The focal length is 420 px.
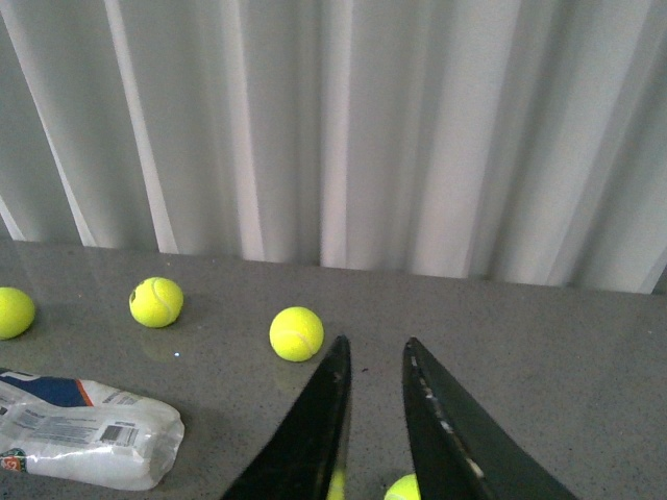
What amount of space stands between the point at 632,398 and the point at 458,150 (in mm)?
382

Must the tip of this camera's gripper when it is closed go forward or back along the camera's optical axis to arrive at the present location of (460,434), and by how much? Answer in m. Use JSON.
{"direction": "back", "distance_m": 0.033}

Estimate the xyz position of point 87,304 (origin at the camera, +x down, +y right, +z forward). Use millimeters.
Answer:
(73, -365, 609)

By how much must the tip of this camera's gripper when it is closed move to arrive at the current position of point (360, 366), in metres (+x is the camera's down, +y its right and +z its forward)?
(0.117, 0.025, 0.420)

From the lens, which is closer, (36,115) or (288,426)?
(288,426)

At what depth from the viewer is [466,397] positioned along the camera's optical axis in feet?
0.253

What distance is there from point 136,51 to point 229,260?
34.3 centimetres

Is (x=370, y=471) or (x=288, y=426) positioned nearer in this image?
(x=288, y=426)

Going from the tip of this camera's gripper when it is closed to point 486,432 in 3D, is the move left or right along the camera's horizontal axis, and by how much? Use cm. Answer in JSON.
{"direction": "right", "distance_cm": 1.7}

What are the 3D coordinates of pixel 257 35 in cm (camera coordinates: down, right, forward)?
(-28.3, -9.8, 53.3)

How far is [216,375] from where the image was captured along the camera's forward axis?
501mm

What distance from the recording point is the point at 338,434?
7.2cm

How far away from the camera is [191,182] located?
67.5 cm

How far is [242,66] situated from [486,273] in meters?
0.517

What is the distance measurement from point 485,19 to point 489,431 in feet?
1.834

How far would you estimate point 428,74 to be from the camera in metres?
0.559

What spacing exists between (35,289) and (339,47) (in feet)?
1.894

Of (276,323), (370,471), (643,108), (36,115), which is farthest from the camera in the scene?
(36,115)

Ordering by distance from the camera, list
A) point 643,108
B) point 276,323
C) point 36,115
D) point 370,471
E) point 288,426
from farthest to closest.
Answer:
1. point 36,115
2. point 643,108
3. point 276,323
4. point 370,471
5. point 288,426

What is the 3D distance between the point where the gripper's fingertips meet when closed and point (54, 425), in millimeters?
398

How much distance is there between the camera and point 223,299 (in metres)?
0.631

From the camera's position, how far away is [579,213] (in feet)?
2.062

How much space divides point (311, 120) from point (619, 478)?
0.563 metres

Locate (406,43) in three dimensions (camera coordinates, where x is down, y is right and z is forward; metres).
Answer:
(-0.277, 0.095, 0.539)

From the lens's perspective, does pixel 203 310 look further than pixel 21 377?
Yes

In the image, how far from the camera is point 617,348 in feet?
1.847

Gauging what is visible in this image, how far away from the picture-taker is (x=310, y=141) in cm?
63.0
